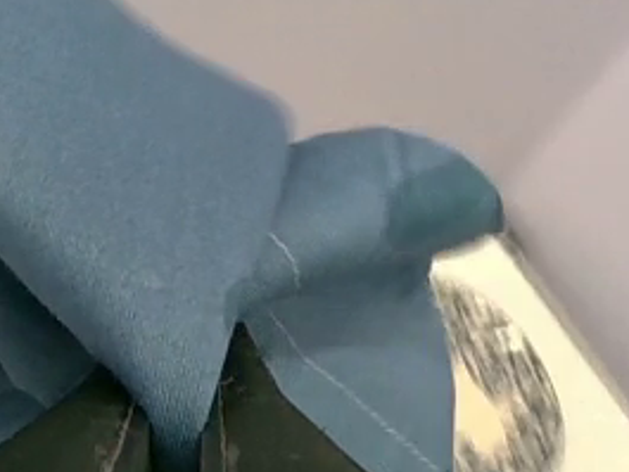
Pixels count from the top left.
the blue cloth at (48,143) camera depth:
4.5 in
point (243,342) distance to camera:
4.9 in
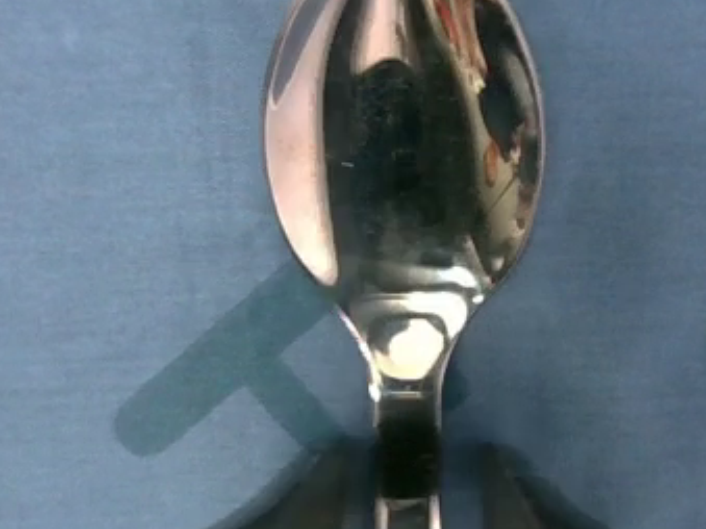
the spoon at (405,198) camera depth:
4.7 in
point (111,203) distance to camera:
5.4 in
